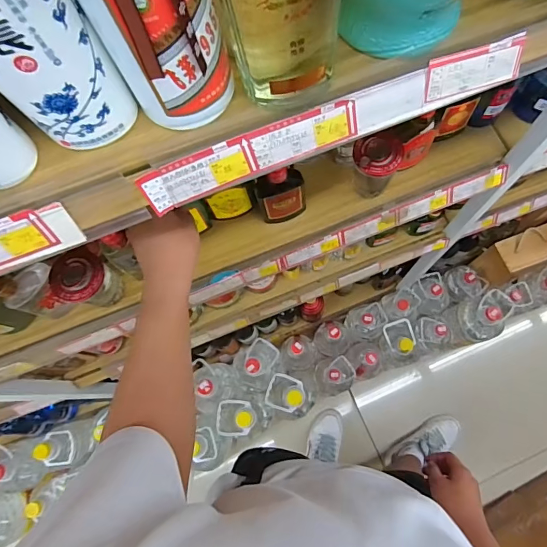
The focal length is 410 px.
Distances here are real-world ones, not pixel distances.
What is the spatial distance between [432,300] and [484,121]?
2.657 feet

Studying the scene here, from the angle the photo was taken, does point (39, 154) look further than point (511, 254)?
No

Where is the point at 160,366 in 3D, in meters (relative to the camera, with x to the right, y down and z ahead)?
(-0.117, 0.099, 0.446)

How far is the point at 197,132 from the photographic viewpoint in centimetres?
32.7

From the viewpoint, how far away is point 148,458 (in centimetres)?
35.6

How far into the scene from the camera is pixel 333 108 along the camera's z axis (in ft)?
1.069

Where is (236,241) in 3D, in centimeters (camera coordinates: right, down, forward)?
(-5.3, -4.9, 63.6)

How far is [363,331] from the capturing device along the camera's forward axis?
1375 millimetres

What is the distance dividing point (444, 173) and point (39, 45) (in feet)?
1.801

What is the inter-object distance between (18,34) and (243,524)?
317 millimetres

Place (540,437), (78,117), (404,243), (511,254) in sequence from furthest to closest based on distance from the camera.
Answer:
(540,437)
(511,254)
(404,243)
(78,117)

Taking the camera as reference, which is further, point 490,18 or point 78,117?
point 490,18

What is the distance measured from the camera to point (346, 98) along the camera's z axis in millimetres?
324

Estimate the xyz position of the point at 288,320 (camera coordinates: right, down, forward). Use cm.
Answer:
(5.8, 16.0, 139.2)

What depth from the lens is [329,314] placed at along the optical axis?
1456 millimetres

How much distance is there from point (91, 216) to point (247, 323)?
1.950 feet

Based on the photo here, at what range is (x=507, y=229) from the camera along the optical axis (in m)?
1.283

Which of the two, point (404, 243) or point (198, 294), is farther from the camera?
point (404, 243)

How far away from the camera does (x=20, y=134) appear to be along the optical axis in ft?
1.039

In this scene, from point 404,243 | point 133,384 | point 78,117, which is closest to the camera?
point 78,117

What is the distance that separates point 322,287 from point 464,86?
0.603m

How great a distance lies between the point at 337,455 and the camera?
53.19 inches

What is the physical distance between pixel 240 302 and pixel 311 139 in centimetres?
58.8
